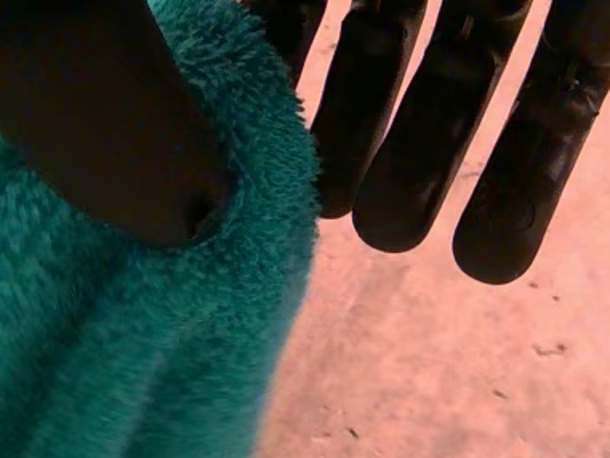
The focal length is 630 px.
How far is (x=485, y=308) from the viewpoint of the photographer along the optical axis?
1.773 ft

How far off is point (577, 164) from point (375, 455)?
0.32 m

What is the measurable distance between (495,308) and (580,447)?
0.13 meters

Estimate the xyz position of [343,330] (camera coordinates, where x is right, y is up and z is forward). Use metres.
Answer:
(0.035, -0.092, 0.567)

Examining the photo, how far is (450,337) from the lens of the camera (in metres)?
0.54

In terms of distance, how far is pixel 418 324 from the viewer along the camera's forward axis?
1.806 feet

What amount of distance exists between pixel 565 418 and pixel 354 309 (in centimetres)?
19.7

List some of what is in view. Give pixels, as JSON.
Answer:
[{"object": "green towel", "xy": [5, 413]}]

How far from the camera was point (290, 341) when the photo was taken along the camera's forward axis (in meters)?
0.58

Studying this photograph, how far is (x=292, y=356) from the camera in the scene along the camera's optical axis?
0.57m

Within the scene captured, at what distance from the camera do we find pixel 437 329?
544mm

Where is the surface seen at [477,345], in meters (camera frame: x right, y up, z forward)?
(0.146, -0.098, 0.528)

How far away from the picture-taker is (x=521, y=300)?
0.54 meters

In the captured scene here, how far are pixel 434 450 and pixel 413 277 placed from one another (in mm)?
152

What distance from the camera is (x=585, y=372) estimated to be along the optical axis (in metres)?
0.49
